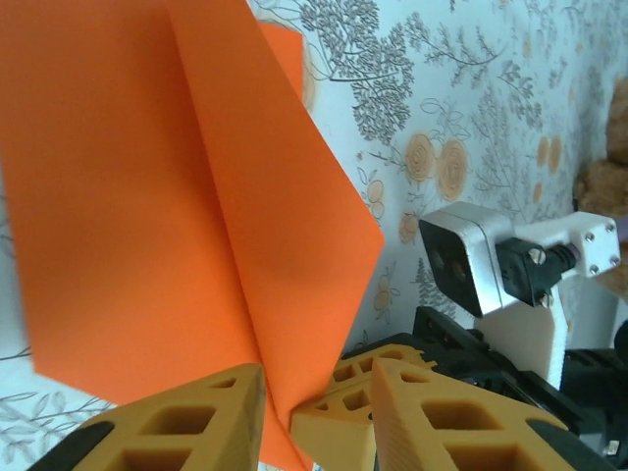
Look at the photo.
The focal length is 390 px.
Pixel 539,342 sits 15.7 centimeters from the camera.
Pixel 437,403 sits 7.1 centimeters from the camera.
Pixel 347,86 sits 17.1 centimeters from the camera.
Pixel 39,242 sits 10.0 centimeters from the camera.
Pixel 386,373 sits 8.1 centimeters from the camera.
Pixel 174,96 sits 11.8 centimeters from the camera.
